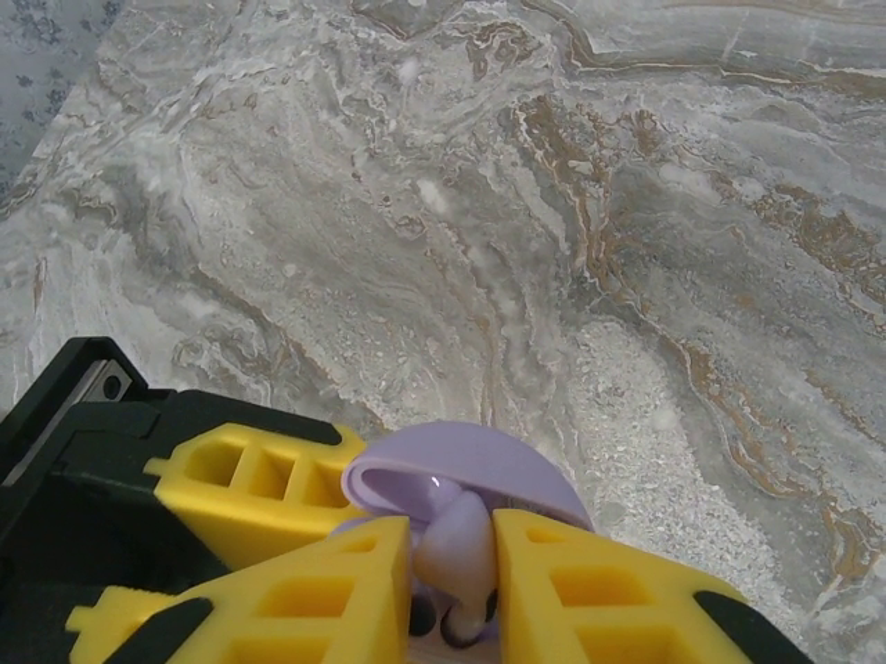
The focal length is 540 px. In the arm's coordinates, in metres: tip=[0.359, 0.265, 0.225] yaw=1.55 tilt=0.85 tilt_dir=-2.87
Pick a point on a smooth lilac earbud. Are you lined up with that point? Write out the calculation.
Smooth lilac earbud: at (453, 556)
Spot straight below the gripper: (451, 536)
Error right in the picture ≈ 0.002 m
Error up in the picture ≈ -0.003 m
Picture right, in the arm's axes = (cos(yaw), sin(yaw)) = (cos(1.55), sin(1.55)) = (0.021, 1.000)
Picture up, in the arm's axes = (-sin(yaw), cos(yaw)) = (-1.000, 0.021)
Move = error right × picture right + error up × picture up = 0.002 × (0.021, 1.000) + (-0.003) × (-1.000, 0.021) = (0.003, 0.002) m
Target = tip + move = (0.359, 0.265) + (0.003, 0.002) = (0.362, 0.267) m
Distance to move = √(0.003² + 0.002²) = 0.004 m
Lined up (within 0.02 m)? 0.004 < 0.02, so yes
